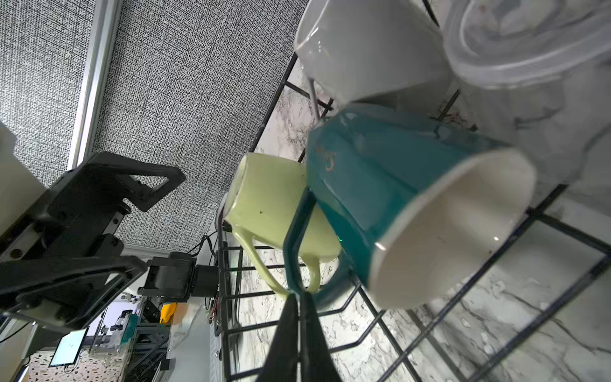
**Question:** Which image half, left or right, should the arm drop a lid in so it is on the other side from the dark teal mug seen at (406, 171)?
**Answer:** left

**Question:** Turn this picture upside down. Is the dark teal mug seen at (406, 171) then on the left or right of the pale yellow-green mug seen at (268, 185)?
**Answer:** left

